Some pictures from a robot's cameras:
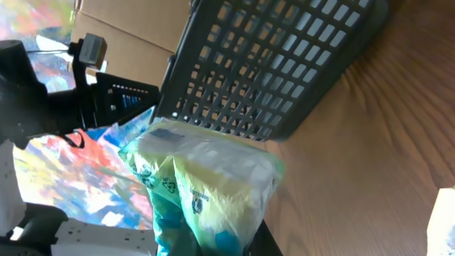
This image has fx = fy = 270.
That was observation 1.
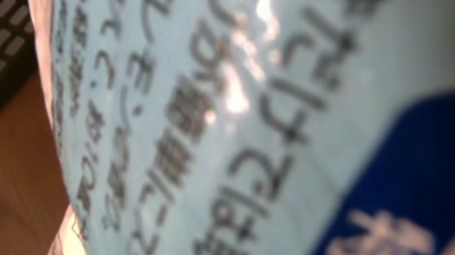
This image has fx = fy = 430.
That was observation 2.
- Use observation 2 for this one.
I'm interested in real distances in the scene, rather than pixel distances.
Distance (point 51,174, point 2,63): 5.7 in
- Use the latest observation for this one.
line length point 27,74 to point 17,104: 1.6 in
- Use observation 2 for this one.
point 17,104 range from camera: 20.8 in
